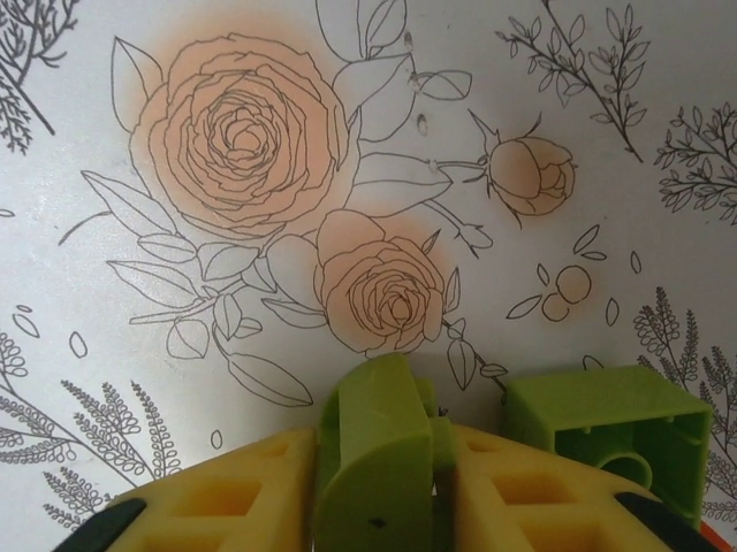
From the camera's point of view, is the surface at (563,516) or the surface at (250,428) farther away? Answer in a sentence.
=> Comparing the surface at (563,516) and the surface at (250,428), the more distant object is the surface at (250,428).
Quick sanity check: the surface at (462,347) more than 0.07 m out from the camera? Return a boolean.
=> True
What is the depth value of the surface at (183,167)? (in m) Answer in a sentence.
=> The range from the camera to the surface at (183,167) is 0.09 m.
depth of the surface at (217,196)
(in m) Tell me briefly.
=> The surface at (217,196) is at a depth of 0.09 m.
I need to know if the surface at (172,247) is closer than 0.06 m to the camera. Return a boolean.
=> False
